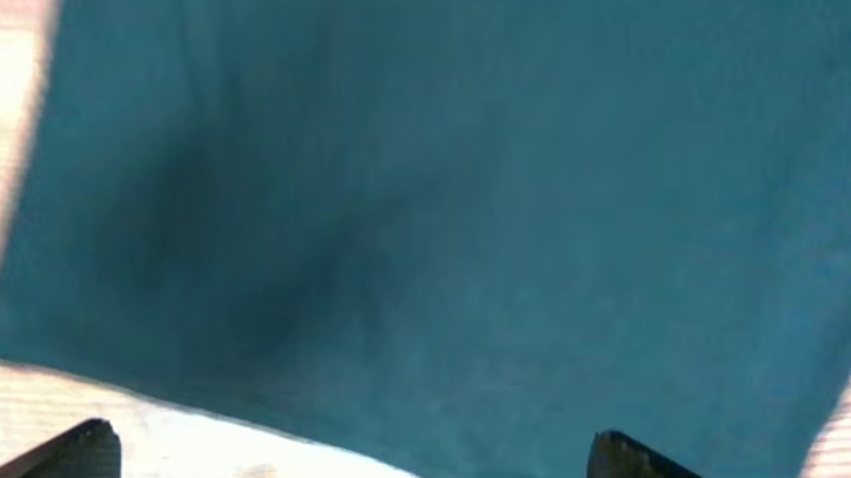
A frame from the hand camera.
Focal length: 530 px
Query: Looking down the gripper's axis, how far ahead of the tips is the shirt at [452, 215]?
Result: Counting only the direction the gripper points, the shirt at [452, 215] is ahead of the jaw tips by 7.6 inches.
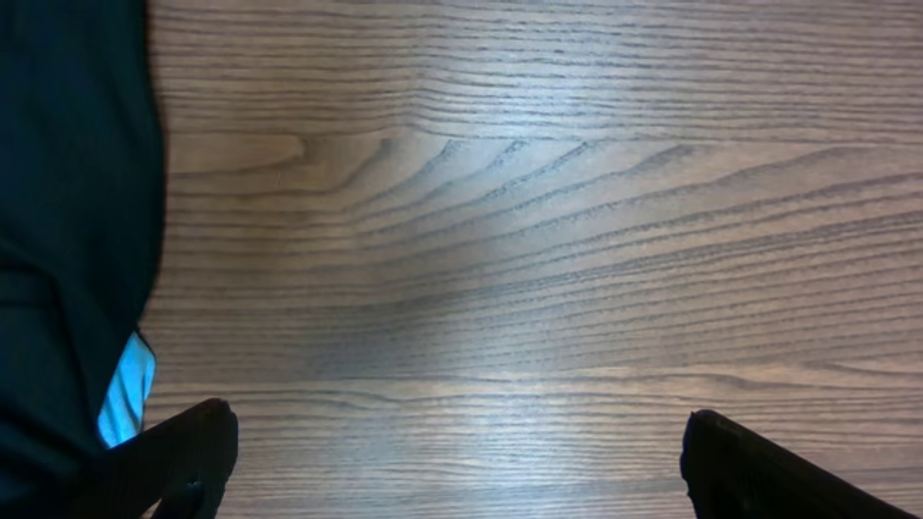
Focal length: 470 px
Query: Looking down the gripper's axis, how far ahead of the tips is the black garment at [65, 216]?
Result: Counting only the direction the gripper points, the black garment at [65, 216] is ahead of the jaw tips by 4.4 inches.
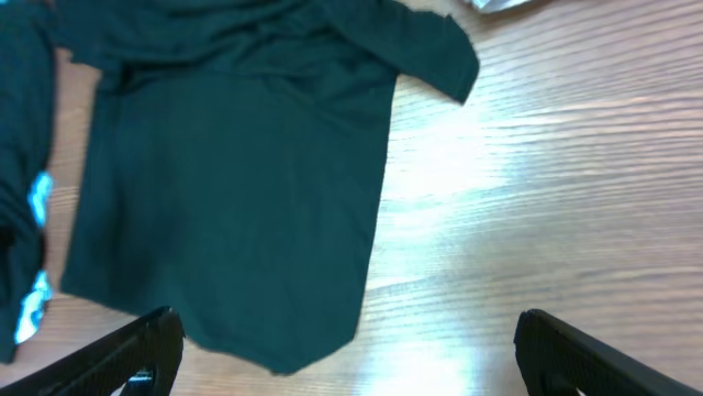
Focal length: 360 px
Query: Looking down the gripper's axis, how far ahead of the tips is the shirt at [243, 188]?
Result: Counting only the direction the gripper points, the shirt at [243, 188] is ahead of the jaw tips by 14.0 inches.
